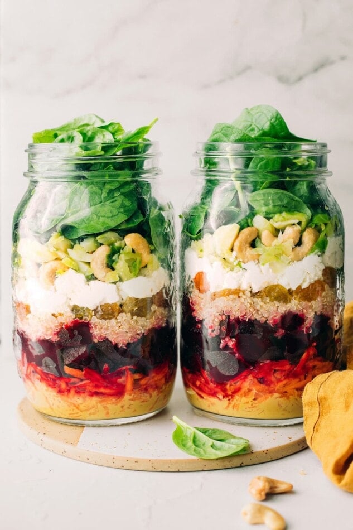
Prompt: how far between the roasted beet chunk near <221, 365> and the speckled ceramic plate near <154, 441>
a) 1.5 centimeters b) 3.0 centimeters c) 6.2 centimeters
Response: c

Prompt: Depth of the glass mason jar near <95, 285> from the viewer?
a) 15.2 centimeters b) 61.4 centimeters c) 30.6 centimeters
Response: b

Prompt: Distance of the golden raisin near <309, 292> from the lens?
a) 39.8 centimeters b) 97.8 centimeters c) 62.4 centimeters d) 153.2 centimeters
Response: c

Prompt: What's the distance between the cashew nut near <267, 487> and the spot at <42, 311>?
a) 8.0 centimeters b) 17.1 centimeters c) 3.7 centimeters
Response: b

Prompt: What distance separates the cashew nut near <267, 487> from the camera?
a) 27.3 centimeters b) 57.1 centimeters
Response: b

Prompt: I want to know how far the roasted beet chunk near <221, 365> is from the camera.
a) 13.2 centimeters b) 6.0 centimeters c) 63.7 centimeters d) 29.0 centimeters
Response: c

